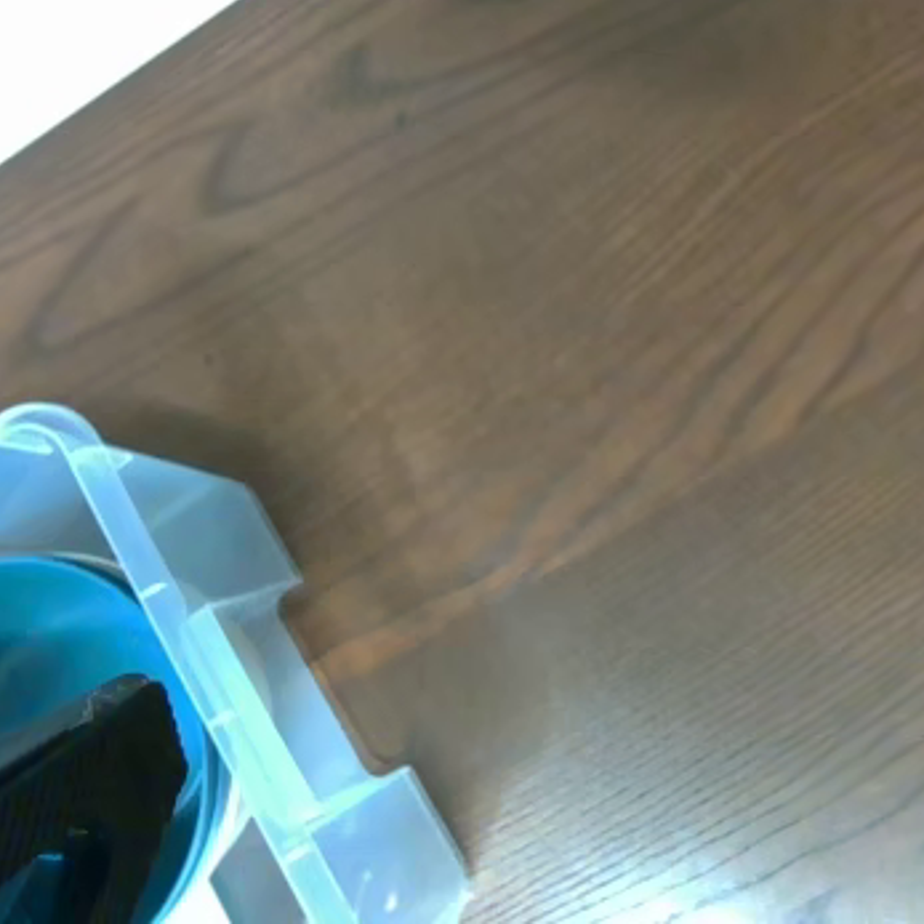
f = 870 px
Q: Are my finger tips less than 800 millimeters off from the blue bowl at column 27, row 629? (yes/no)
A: Yes.
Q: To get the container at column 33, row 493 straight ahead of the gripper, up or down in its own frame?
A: Down.
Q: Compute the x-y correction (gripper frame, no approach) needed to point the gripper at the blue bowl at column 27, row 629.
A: Left by 252 millimeters and down by 168 millimeters.
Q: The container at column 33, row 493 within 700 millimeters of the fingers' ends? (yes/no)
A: Yes.
